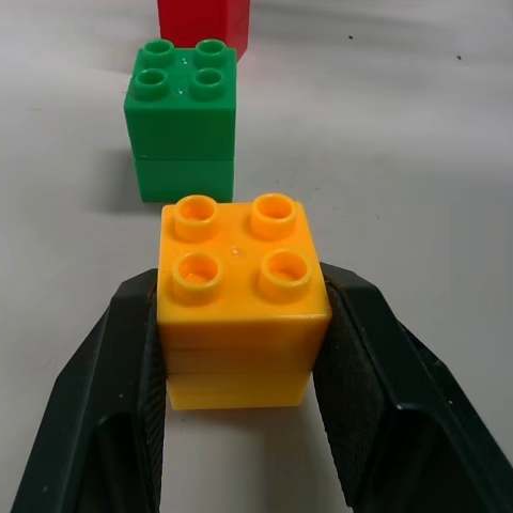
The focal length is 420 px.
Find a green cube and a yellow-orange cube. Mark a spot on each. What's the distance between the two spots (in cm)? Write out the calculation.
Green cube: pixel (180, 124), depth ~ 11.7 cm
Yellow-orange cube: pixel (242, 300), depth ~ 7.6 cm
Difference across the image ~ 4.7 cm
Depth difference = 11.7 - 7.6 = 4.1 cm
Straight-line distance = sqrt(difference across the image**2 + depth difference**2) = sqrt(4.7**2 + 4.1**2) = 6.2 cm
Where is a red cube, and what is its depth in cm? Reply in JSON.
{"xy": [204, 22], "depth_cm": 16.1}
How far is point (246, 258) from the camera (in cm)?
8.3
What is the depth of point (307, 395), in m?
0.095
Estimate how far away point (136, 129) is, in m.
0.119
